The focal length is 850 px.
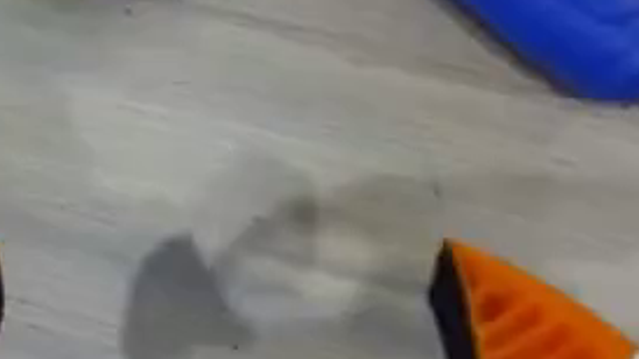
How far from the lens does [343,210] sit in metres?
0.359

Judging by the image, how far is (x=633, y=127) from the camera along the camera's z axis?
14.31 inches

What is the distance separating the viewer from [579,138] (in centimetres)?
36.3

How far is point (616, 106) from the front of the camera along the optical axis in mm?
363

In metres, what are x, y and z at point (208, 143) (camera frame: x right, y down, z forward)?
(-0.047, -0.015, 0.358)

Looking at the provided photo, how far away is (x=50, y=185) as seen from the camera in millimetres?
356

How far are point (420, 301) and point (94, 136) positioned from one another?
154 millimetres

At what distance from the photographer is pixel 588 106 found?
36.3cm

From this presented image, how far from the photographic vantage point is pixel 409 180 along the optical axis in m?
0.360

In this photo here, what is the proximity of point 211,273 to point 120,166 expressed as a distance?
0.060 m

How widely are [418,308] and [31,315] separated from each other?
165mm

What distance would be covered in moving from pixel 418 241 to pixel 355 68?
0.249 feet

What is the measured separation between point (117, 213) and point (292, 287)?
0.265 ft

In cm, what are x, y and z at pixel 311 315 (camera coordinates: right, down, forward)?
(-0.4, 5.7, 35.7)

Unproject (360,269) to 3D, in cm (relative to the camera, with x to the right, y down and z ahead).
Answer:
(1.6, 3.8, 35.9)

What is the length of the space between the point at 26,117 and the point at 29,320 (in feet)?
0.289

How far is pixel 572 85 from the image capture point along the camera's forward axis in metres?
0.337

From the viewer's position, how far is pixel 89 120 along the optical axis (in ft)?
1.171
